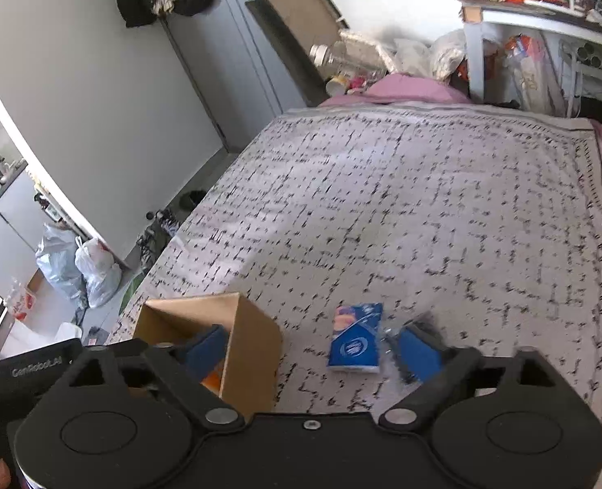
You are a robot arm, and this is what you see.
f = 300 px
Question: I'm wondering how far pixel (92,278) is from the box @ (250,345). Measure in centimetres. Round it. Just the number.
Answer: 131

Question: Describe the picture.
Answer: A two-fingered gripper reaches over a patterned cover holding an open cardboard box, a blue packet and a dark grey item, with bags and household clutter in the background.

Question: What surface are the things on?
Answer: They are on a bed covered with a pale, dark-patterned bedspread.

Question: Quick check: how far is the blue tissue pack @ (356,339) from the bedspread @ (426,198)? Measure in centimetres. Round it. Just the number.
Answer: 22

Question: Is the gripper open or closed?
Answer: The gripper is open.

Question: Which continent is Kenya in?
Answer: Kenya is in Africa.

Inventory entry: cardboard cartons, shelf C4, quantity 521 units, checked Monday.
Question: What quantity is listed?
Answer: The listed quantity is 521 units.

